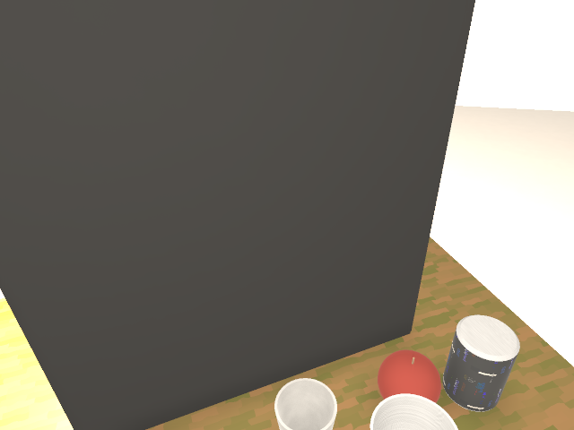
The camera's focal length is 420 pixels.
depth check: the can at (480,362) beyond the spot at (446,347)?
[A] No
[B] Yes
A
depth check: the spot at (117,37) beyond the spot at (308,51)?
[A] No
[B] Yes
A
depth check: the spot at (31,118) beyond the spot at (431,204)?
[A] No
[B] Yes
A
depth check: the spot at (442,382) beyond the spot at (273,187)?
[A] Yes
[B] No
A
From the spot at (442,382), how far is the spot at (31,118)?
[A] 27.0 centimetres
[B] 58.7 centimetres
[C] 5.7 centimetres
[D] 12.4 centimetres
B
